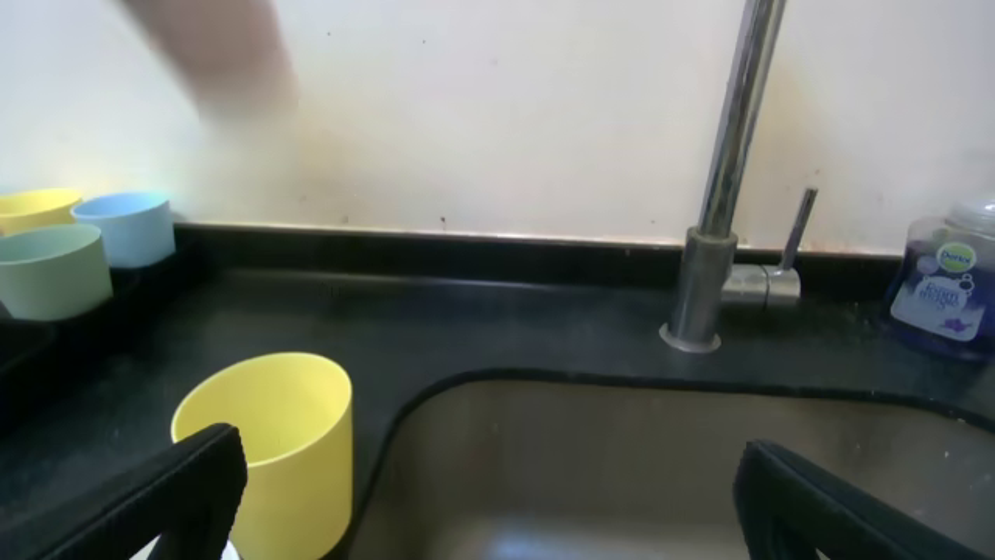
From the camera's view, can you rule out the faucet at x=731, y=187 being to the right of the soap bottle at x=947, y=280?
yes
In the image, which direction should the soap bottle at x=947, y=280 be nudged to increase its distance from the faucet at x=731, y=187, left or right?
right
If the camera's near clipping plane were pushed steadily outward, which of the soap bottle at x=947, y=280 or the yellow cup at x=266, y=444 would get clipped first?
the yellow cup
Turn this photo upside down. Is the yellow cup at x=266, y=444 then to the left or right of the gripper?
right
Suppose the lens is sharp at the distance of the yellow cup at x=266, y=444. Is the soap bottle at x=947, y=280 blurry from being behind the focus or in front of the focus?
behind the focus
